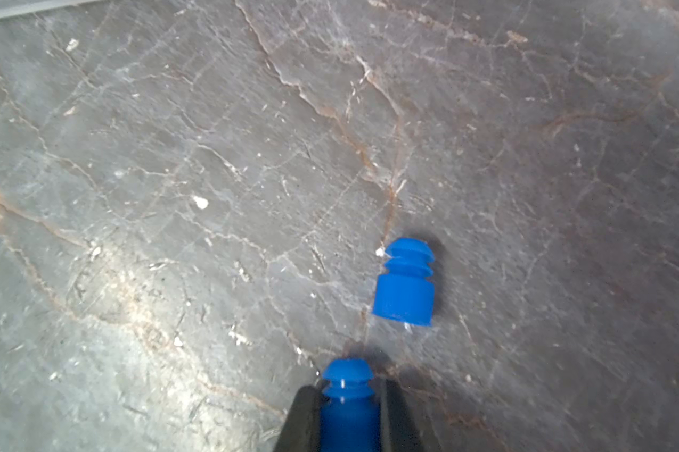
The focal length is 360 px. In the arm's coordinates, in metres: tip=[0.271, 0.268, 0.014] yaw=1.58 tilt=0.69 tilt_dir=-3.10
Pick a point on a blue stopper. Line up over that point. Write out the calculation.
Blue stopper: at (348, 428)
Where the gripper would land: (344, 415)
Error right in the image ≈ 0.001 m
Error up in the image ≈ 0.000 m
Image right, in the arm's axes = (cos(yaw), sin(yaw)) = (cos(1.58), sin(1.58)) = (-0.009, 1.000)
Image up, in the arm's axes = (-sin(yaw), cos(yaw)) = (-1.000, -0.009)
Move = error right × image right + error up × image up = 0.001 × (-0.009, 1.000) + 0.000 × (-1.000, -0.009) = (0.000, 0.001) m
Goal = tip + move = (0.271, 0.268) + (0.000, 0.001) = (0.271, 0.269) m
Distance to move = √(0.000² + 0.001²) = 0.001 m
Lined up before the move (within 0.02 m)? 0.001 < 0.02, so yes
